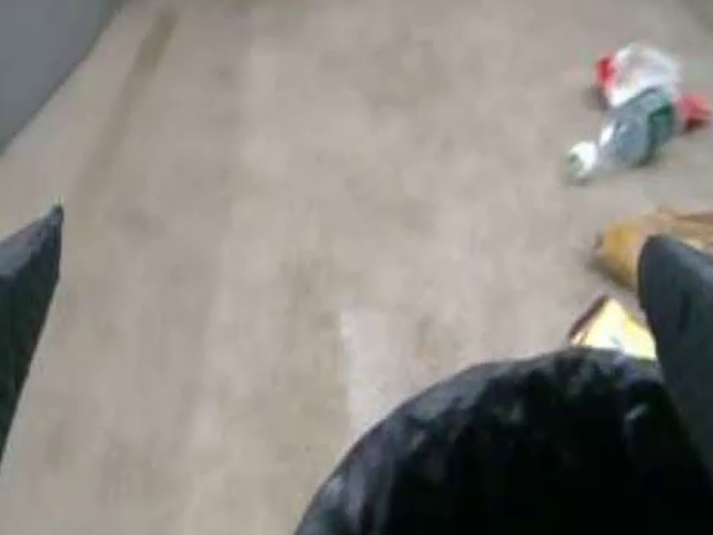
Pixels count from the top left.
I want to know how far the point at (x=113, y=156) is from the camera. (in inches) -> approximately 38.6 in
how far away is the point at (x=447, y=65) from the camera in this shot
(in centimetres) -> approximately 123.0 cm
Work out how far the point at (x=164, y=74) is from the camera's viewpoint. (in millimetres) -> approximately 1162 mm
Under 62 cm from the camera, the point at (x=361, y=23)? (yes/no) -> no
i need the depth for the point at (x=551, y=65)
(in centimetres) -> approximately 124.3 cm
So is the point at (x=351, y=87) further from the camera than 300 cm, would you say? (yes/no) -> no
